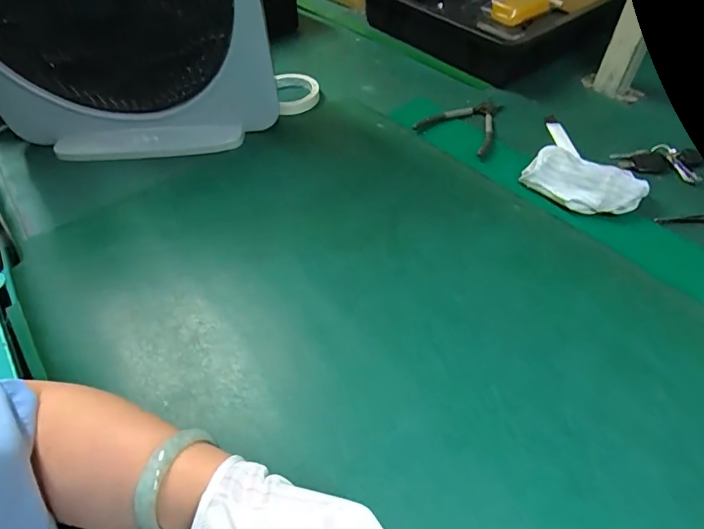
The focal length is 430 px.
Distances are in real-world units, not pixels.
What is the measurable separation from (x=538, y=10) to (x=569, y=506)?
2.828 ft

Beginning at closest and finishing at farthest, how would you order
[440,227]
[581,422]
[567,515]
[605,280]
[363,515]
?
[363,515] → [567,515] → [581,422] → [605,280] → [440,227]

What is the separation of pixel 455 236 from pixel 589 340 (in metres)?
0.174

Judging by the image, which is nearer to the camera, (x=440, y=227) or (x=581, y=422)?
(x=581, y=422)

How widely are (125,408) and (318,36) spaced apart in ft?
2.407

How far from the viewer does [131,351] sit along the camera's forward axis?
40.3 cm

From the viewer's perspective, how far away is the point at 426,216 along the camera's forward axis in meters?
0.524

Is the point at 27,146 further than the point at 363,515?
Yes

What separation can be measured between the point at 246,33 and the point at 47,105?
0.888ft

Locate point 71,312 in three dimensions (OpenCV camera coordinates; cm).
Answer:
(-28.5, 4.9, 44.2)

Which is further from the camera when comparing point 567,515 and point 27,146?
point 27,146

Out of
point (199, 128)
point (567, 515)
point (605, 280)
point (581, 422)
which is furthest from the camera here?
point (199, 128)

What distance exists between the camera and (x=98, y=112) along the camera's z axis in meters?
0.559

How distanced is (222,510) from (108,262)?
1.080 ft

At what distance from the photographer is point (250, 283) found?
48.4 cm

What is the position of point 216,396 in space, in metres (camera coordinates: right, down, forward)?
(-0.117, 0.114, 0.374)

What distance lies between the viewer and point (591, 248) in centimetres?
48.2

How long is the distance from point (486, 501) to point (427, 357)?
5.06 inches

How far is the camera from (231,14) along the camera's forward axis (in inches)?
18.93

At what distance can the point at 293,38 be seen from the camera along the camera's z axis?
2.712 ft

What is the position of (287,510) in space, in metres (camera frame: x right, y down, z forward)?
(-0.037, 0.141, 0.248)

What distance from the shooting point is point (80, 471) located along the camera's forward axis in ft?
0.921

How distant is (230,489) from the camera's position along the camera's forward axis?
0.264 m
